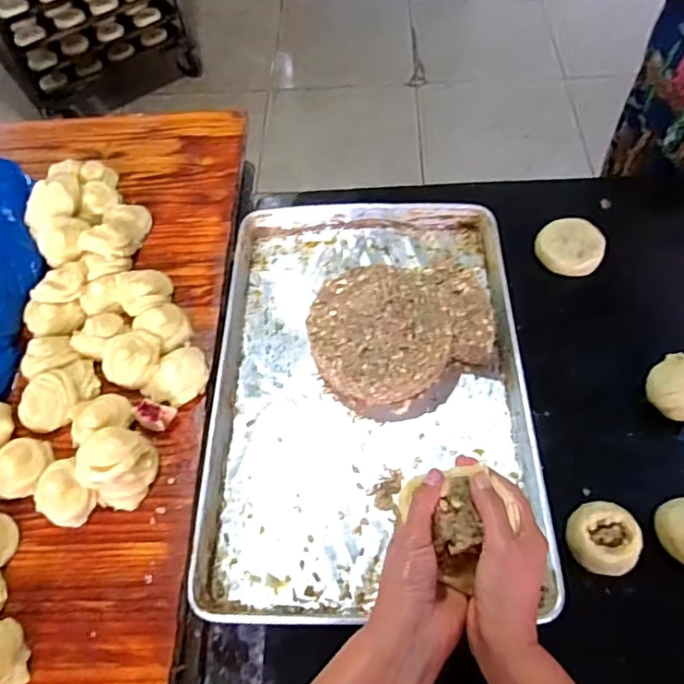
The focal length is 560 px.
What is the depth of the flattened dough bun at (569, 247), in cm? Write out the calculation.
Edge pixels: (533, 247), (606, 247)
True span ≈ 11.3 cm
Span in the image = 606 - 533 = 73 px
Depth = focal length * true span / span in the image = 560 * 11.3 / 73 = 86.7 cm
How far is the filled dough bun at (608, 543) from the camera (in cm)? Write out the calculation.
Edge pixels: (565, 537), (642, 537)
True span ≈ 8.9 cm
Span in the image = 642 - 565 = 77 px
Depth = focal length * true span / span in the image = 560 * 8.9 / 77 = 64.7 cm
